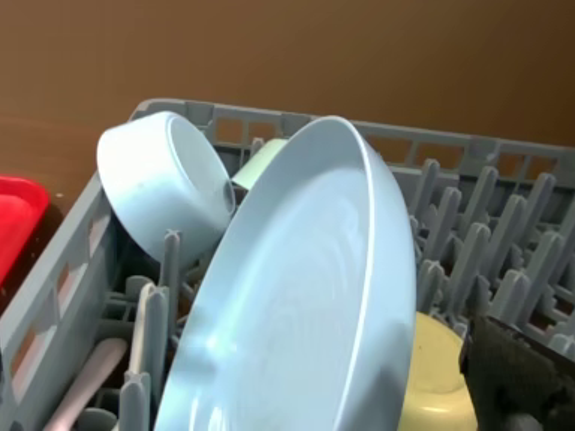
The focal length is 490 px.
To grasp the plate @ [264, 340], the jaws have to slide right.
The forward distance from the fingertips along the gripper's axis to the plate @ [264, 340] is 106 millimeters.
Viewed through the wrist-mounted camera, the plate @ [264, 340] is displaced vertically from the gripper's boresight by 106 millimeters down.
